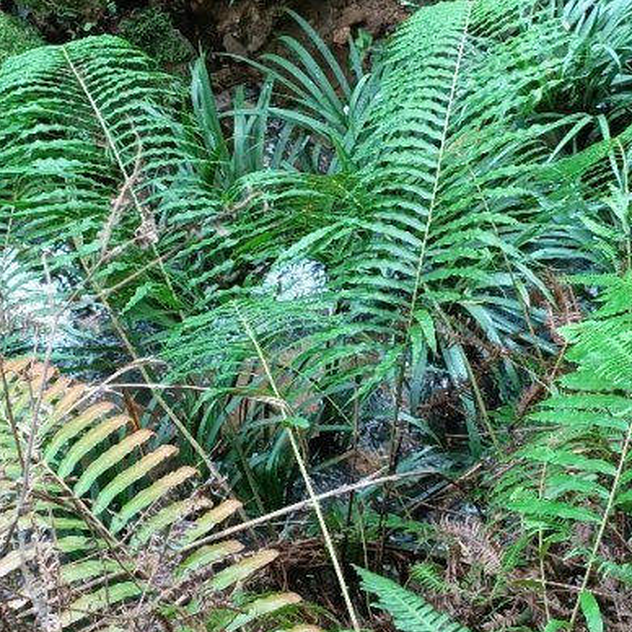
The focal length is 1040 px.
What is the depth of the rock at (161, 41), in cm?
335.8
